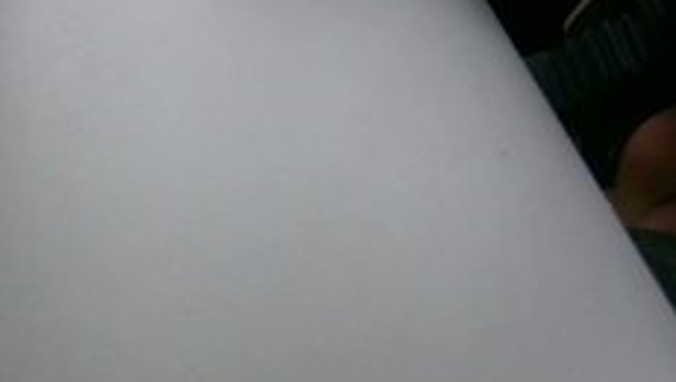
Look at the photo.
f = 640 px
camera depth of the spot at pixel column 433, row 257 = 5cm
farther from viewpoint the spot at pixel column 636, row 201 vs the cup at column 283, row 248 = the spot at pixel column 636, row 201
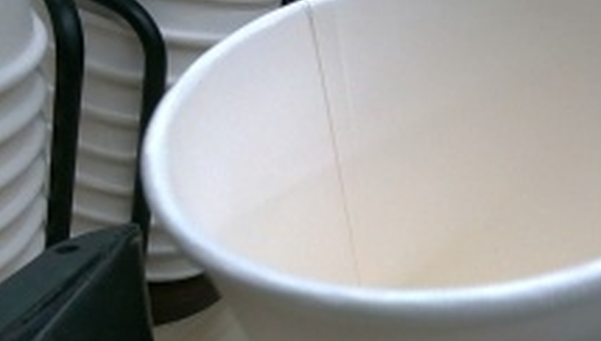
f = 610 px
camera depth of the cup at column 459, row 213 = 13cm
farther from viewpoint the spot at pixel column 239, row 15 vs the spot at pixel column 294, row 163 = the spot at pixel column 239, row 15
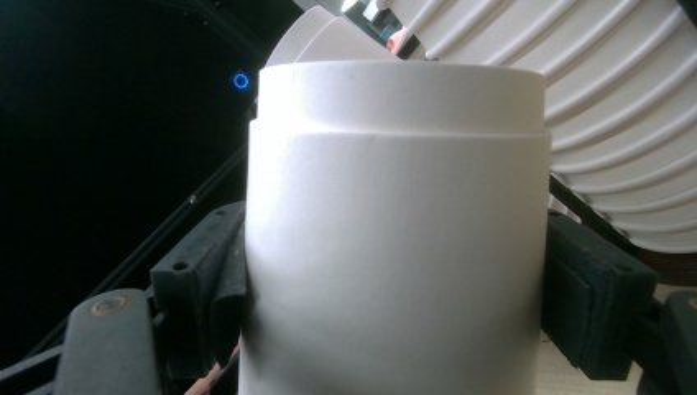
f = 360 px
camera depth of the cup at column 395, row 239 = 6cm
farther from viewpoint the spot at pixel column 324, row 119 vs the spot at pixel column 660, row 27 = the spot at pixel column 660, row 27
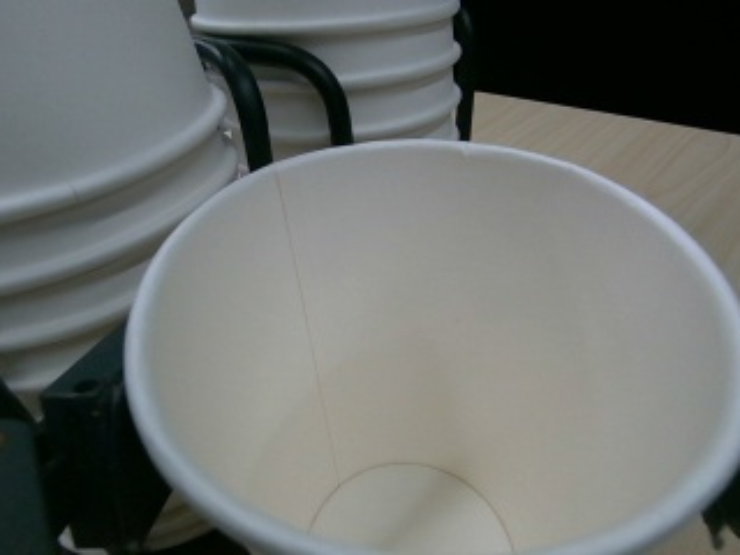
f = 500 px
camera depth of the single white paper cup at column 438, row 348 = 12cm
farther from viewpoint the spot at pixel column 690, row 294 vs the spot at pixel column 352, row 107 = the spot at pixel column 352, row 107
